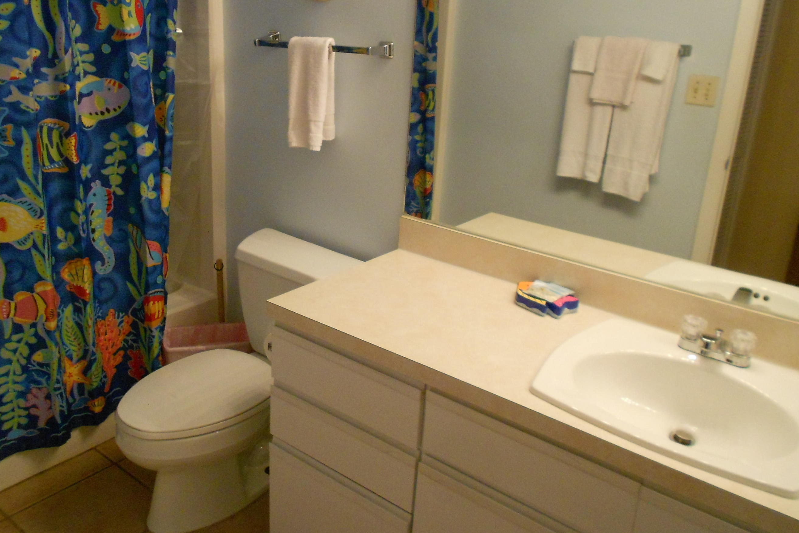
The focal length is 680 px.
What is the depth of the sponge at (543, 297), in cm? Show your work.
Edge pixels: (516, 293), (578, 305)
Physical size ~ 16.0 cm
Size in the image = sqrt((578 - 516)**2 + (305 - 293)**2) = 63 px
Distance = focal length * physical size / size in the image = 680 * 16.0 / 63 = 172.7 cm
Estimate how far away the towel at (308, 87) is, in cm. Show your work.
Edge pixels: (312, 36), (311, 150)
Physical size ~ 34.8 cm
Size in the image = sqrt((312 - 311)**2 + (150 - 36)**2) = 114 px
Distance = focal length * physical size / size in the image = 680 * 34.8 / 114 = 207.6 cm
